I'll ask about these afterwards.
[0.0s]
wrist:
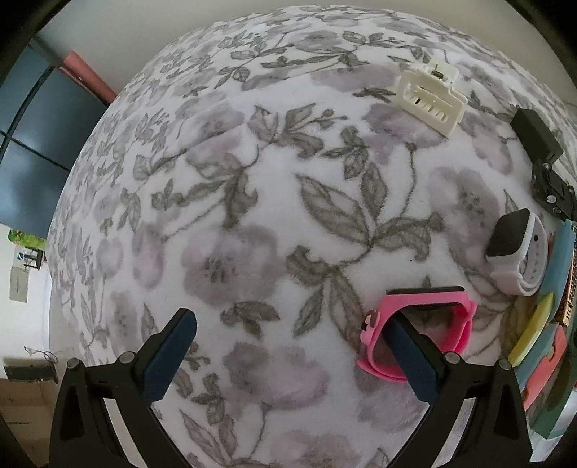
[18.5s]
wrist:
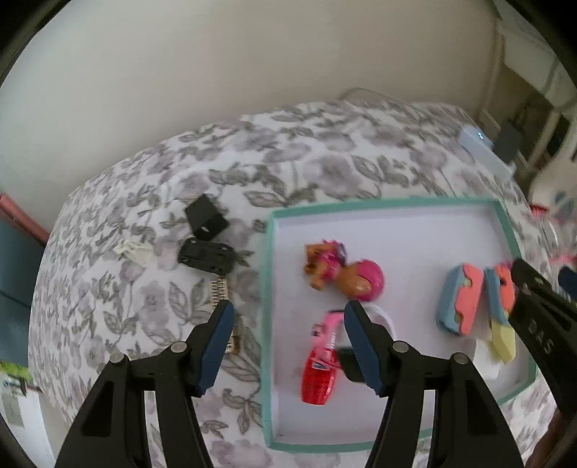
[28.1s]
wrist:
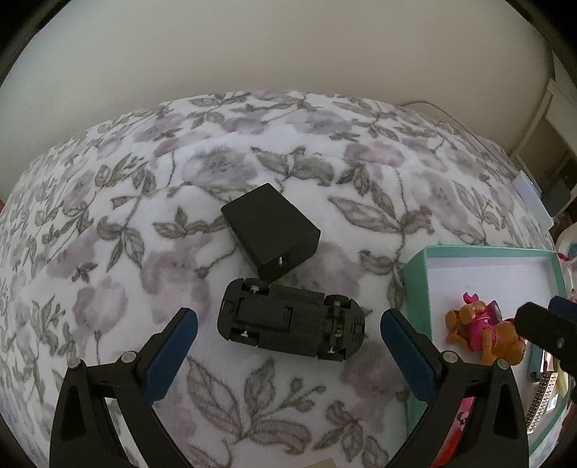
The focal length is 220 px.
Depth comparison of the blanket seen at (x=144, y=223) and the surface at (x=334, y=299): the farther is the blanket seen at (x=144, y=223).
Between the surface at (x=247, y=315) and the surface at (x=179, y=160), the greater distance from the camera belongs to the surface at (x=179, y=160).
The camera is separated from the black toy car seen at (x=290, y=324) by 10 cm.
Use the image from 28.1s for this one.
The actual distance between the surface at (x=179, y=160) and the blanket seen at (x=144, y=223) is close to 8 cm.
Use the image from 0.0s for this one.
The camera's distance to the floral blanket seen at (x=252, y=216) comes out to 14 cm.
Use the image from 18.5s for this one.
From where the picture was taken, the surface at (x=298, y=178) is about 28 cm away.
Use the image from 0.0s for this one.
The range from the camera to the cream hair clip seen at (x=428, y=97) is 12 cm.
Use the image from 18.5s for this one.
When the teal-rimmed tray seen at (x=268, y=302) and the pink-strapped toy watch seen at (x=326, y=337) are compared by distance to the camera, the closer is the pink-strapped toy watch.
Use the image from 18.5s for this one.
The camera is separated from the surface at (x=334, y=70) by 33 cm.
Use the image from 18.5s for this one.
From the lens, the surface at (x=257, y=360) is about 20 cm away.
